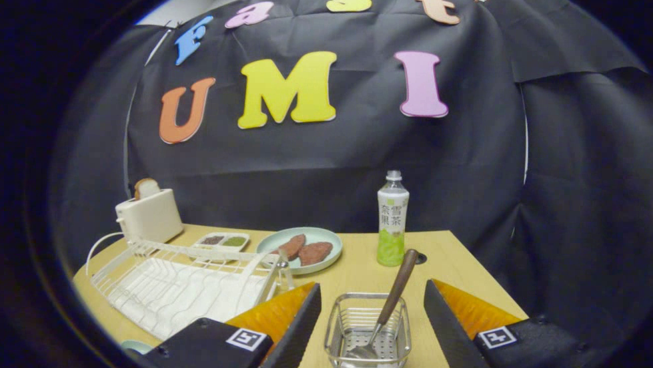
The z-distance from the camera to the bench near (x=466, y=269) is 0.333 m.
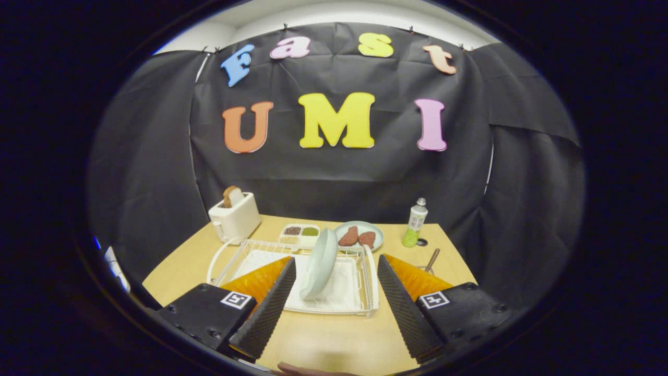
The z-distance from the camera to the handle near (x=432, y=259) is 0.330 m.
